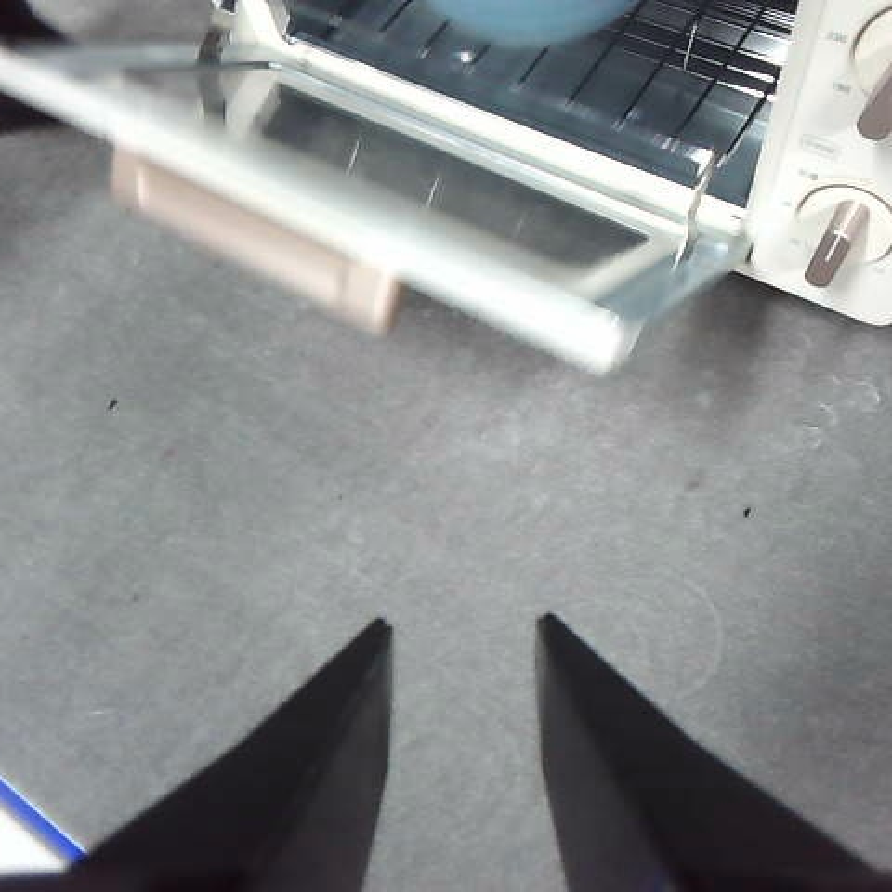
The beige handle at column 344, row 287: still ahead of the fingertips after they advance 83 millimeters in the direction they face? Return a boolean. True
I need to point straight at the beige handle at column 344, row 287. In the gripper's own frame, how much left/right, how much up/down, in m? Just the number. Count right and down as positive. -0.039, -0.020
